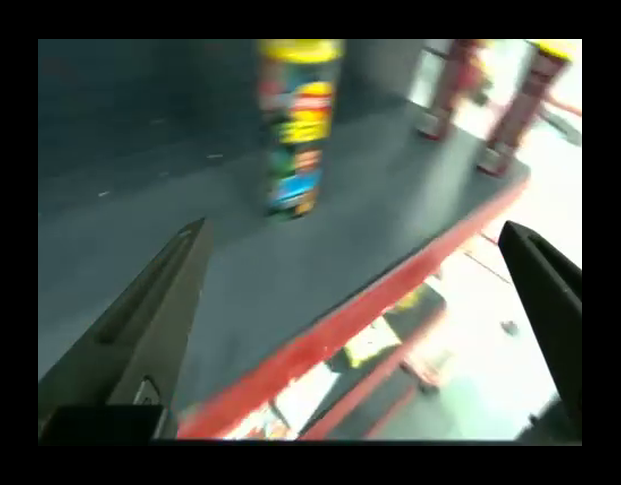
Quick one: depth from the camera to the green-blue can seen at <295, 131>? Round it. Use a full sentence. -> The camera sees the green-blue can seen at <295, 131> at a depth of 39 cm.
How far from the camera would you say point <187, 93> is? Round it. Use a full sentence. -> The camera depth at point <187, 93> is 46 cm.
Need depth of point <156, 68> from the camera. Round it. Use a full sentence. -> The distance from the camera to point <156, 68> comes out to 42 cm.
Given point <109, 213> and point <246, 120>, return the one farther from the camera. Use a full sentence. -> Measured from the camera, the farther of point <109, 213> and point <246, 120> is point <246, 120>.
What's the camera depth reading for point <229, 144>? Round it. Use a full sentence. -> Point <229, 144> has a depth from the camera of 54 cm.
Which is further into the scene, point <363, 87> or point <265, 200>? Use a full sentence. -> For point <363, 87> versus point <265, 200>, the deeper object is point <363, 87>.
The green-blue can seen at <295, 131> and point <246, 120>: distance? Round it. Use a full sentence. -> Measured in 3D, the distance from the green-blue can seen at <295, 131> to point <246, 120> is 17 cm.
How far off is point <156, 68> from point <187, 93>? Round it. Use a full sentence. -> Point <187, 93> and point <156, 68> are 5 cm apart.
